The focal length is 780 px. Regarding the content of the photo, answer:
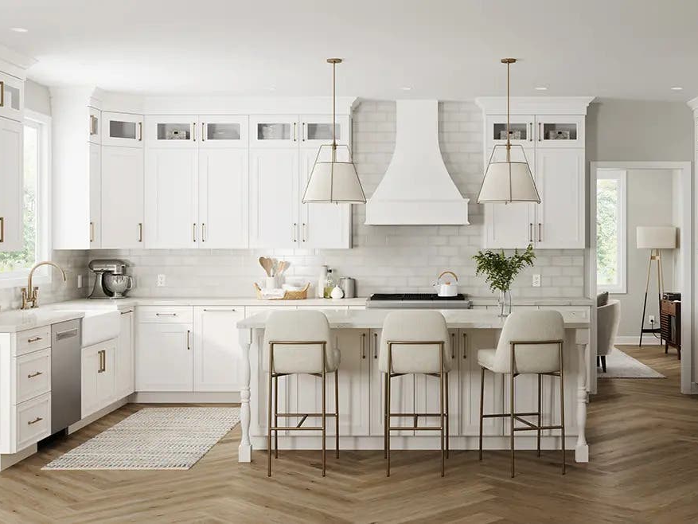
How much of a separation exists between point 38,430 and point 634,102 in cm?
599

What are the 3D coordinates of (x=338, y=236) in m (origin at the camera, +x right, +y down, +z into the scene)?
(-0.10, -0.25, 7.47)

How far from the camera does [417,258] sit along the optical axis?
25.4 ft

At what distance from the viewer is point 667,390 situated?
768 centimetres

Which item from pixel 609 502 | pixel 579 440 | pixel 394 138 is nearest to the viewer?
pixel 609 502

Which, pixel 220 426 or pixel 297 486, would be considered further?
pixel 220 426

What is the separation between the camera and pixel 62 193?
281 inches

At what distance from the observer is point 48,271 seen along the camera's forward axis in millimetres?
7069

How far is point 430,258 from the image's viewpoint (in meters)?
7.73

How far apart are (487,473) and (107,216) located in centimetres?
432

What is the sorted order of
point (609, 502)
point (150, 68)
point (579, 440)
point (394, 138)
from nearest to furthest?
point (609, 502) < point (579, 440) < point (150, 68) < point (394, 138)

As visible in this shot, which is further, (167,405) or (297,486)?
(167,405)

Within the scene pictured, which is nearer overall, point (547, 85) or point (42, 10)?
point (42, 10)

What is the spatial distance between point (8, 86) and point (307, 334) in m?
2.87

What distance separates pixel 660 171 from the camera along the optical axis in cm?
1093

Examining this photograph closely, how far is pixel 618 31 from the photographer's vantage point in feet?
16.5

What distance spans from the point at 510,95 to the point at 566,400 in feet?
10.3

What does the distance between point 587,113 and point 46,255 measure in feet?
17.3

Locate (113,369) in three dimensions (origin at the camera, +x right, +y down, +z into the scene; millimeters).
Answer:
(-2024, 928, 6767)

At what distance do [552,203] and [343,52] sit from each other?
9.34 feet

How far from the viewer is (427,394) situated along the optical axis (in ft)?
17.7

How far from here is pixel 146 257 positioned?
7.86 metres

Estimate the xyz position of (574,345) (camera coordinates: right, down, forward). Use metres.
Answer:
(1.56, 0.58, 5.36)
